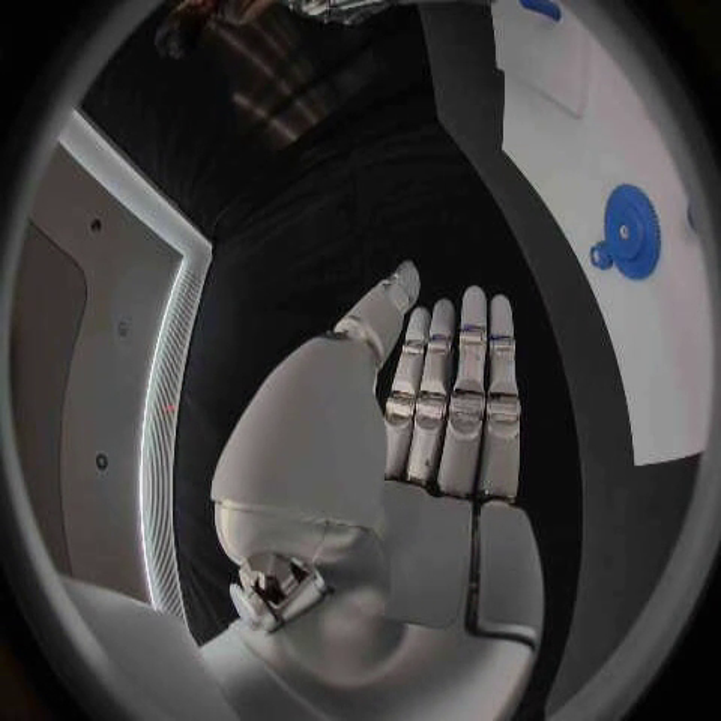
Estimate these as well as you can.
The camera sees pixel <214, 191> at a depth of 103.8 cm.
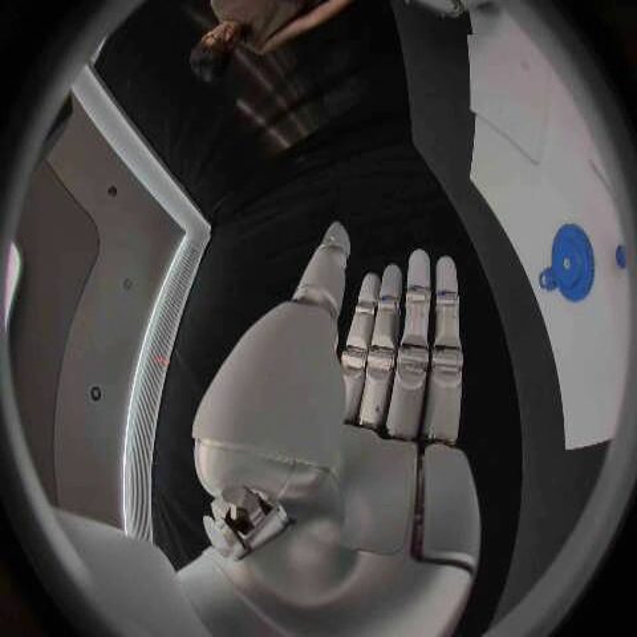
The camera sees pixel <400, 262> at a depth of 64.8 cm.
